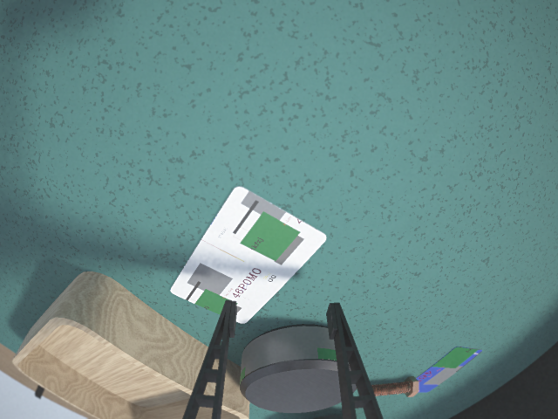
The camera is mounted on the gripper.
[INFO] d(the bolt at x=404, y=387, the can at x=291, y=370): 0.157 m.
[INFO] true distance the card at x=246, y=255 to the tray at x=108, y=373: 0.217 m.
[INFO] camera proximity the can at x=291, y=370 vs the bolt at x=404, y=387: The can.
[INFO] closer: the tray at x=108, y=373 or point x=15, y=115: Point x=15, y=115.
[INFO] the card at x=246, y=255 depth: 0.155 m.
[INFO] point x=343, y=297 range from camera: 0.175 m.
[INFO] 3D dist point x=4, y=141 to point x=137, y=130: 0.092 m.
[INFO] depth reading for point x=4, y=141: 0.114 m.
